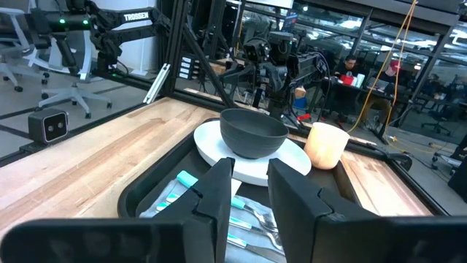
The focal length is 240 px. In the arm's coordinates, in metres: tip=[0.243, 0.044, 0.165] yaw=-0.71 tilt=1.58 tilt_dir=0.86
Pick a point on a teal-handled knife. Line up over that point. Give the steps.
Teal-handled knife: at (255, 249)
Spot straight below the gripper: below the picture
Gap right in the picture ~ 0.055 m
Gap up in the picture ~ 0.129 m
Picture right, in the arm's axes = (cos(yaw), sin(yaw)) = (cos(-0.71), sin(-0.71)) = (0.758, -0.652)
Picture up, in the arm's axes = (-sin(yaw), cos(yaw)) = (0.652, 0.758)
Move = gap right * picture right + gap up * picture up = 0.055 * (0.758, -0.652) + 0.129 * (0.652, 0.758) = (0.126, 0.062) m
New position = tip + move = (0.243, 0.044) + (0.126, 0.062) = (0.369, 0.106) m
Length of the move = sqrt(0.126**2 + 0.062**2) = 0.140 m
Lined up before the move (within 0.02 m)? 0.140 >= 0.02, so no
